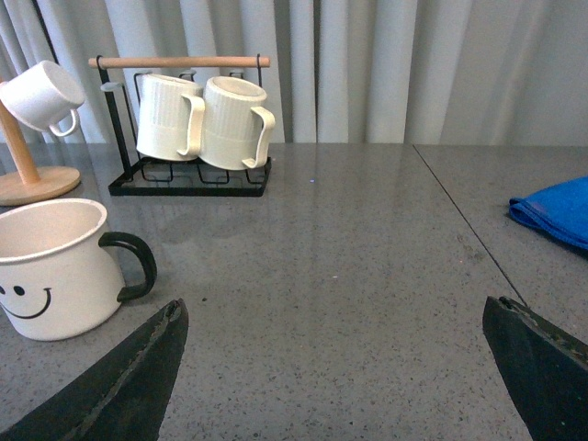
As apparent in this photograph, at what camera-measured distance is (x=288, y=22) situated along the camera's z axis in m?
0.643

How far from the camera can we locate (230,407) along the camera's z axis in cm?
23.9

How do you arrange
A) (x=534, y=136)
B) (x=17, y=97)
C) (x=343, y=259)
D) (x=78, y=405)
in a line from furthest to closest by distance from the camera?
1. (x=534, y=136)
2. (x=17, y=97)
3. (x=343, y=259)
4. (x=78, y=405)

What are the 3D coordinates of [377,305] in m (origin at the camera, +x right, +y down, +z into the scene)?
(0.072, 0.071, 0.321)

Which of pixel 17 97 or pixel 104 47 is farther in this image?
pixel 104 47

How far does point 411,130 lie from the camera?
722 millimetres

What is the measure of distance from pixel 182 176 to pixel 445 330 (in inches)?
17.15

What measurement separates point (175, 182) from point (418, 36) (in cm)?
49.1

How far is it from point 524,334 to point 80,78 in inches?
31.99

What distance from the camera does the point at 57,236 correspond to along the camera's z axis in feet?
1.052

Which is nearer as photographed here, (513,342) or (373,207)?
(513,342)

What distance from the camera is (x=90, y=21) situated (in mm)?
657

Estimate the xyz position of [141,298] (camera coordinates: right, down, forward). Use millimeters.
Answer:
(-139, 66, 330)

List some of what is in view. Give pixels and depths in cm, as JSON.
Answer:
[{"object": "blue cloth", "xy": [556, 211], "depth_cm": 41.6}]

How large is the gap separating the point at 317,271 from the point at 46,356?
235 millimetres

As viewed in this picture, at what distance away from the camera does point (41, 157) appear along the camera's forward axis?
0.665m

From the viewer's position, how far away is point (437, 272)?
1.186 ft

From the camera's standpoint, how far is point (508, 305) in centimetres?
9.0
